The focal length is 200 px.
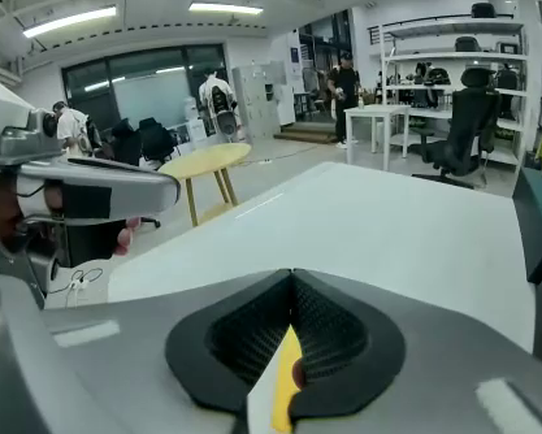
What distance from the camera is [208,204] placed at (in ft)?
7.609

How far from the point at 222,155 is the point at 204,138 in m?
3.195

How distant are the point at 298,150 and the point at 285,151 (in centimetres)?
25.4

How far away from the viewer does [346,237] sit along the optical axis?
0.975 ft

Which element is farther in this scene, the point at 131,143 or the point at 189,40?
the point at 189,40

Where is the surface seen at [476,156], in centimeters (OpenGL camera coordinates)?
(159.6, 39.4, -100.2)

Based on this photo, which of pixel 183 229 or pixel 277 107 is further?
pixel 277 107

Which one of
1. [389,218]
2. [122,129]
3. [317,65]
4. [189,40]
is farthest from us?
[317,65]

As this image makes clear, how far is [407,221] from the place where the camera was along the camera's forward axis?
0.285 metres

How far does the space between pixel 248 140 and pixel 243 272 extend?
4.492 metres

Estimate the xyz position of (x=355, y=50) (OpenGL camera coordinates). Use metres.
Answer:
(3.008, 6.016, -5.110)

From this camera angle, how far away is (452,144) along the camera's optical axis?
1051 mm

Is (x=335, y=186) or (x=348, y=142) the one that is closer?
(x=335, y=186)

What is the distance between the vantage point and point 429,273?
20.3cm

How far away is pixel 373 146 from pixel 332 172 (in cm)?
272.6

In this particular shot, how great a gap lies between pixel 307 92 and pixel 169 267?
19.988ft

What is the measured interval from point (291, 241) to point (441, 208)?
0.278 meters

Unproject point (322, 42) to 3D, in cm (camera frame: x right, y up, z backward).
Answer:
(157.7, 559.3, -462.8)

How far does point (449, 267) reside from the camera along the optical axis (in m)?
0.197

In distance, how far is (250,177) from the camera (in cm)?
276.2

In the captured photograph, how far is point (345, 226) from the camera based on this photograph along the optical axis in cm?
31.6

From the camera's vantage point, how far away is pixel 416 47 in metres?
4.031

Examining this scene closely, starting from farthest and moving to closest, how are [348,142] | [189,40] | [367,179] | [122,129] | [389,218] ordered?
[189,40]
[348,142]
[122,129]
[367,179]
[389,218]
